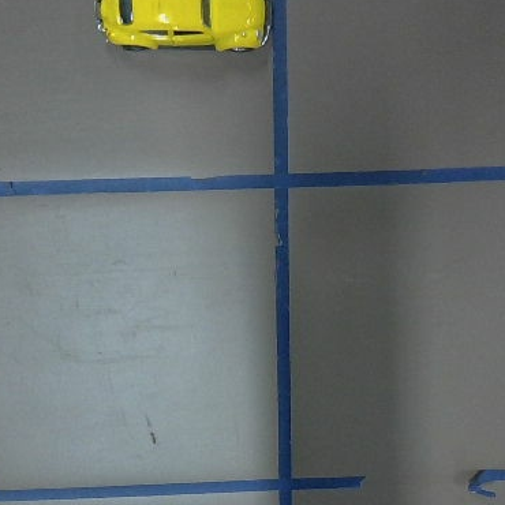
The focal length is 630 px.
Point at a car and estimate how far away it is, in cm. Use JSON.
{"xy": [223, 15], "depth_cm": 39.9}
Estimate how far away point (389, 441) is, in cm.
50.3
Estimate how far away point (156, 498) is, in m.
0.510
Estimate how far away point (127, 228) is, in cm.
45.8
